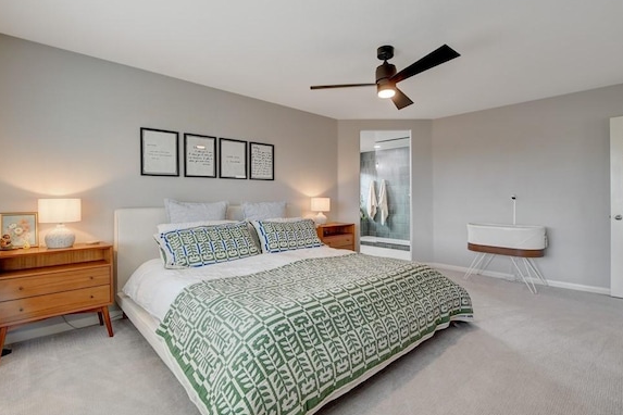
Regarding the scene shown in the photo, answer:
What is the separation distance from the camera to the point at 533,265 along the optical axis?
168 inches

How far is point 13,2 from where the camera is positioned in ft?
6.68

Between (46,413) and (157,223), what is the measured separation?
174 cm

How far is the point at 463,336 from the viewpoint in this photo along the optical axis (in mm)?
2591

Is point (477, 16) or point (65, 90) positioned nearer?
point (477, 16)

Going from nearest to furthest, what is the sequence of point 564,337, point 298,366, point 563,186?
point 298,366
point 564,337
point 563,186

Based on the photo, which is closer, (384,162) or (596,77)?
(596,77)

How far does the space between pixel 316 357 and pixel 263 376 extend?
0.33 meters

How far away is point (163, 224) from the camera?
119 inches

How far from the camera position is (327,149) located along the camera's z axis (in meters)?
4.95

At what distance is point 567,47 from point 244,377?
3.55 m

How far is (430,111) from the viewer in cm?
470

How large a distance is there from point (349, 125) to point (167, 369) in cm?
419

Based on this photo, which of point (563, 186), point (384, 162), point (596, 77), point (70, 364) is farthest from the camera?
point (384, 162)

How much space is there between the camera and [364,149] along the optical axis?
7.69 meters

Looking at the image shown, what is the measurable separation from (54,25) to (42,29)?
16 cm

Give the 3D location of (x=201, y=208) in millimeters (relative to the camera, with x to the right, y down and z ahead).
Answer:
(-1161, 3, 3261)

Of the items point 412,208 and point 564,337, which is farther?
point 412,208

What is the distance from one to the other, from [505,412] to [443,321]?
0.83m

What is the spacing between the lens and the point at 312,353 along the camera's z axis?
5.27ft

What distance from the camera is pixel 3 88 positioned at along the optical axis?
244 centimetres

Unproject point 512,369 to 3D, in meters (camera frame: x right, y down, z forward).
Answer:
(1.34, 1.08, 2.10)

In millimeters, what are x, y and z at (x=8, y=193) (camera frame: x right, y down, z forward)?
(-2444, -111, 2471)
